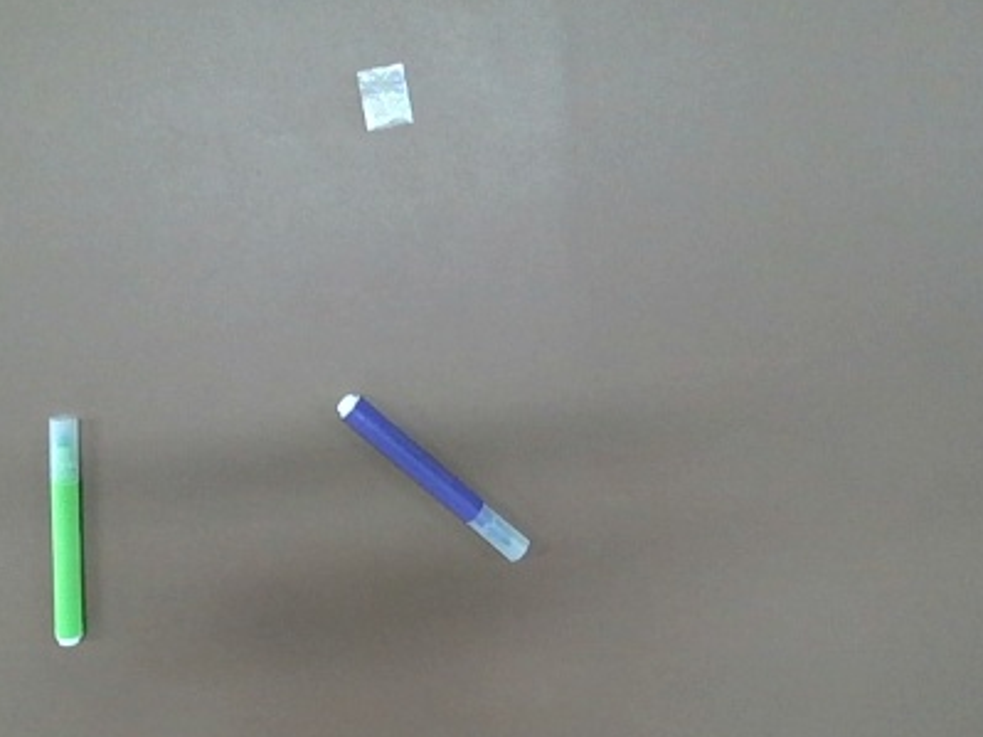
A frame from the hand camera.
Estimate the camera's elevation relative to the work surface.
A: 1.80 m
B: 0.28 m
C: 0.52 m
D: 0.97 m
C
